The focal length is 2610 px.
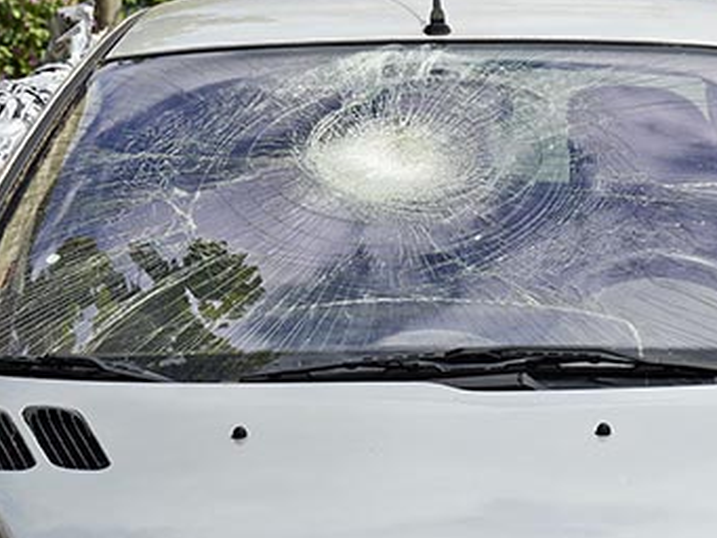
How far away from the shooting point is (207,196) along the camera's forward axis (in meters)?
4.35

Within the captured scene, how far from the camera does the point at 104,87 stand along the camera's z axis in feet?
15.2

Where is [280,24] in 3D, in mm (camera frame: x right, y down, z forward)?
(-139, -438, 4678)

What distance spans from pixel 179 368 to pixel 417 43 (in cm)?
95

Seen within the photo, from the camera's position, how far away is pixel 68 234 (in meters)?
4.28

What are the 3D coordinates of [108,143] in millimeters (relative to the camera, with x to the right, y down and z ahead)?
(-428, -214, 4482)

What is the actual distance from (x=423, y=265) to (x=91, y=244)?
0.56 metres

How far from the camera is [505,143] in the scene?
174 inches

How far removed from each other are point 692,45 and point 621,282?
0.67 meters

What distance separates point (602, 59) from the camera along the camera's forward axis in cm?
454

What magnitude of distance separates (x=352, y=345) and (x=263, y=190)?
1.74 ft

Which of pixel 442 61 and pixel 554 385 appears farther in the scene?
pixel 442 61

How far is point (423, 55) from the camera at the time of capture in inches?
179

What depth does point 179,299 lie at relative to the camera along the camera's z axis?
13.4ft

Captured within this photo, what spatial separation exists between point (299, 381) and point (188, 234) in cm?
58

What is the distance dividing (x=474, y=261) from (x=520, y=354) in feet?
1.03

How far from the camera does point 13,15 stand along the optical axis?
51.7 feet

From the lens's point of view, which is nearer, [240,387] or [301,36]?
[240,387]

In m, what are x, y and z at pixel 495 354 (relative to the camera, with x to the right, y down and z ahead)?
(0.20, 0.13, 3.83)

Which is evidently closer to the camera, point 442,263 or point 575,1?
point 442,263

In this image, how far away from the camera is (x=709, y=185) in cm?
430
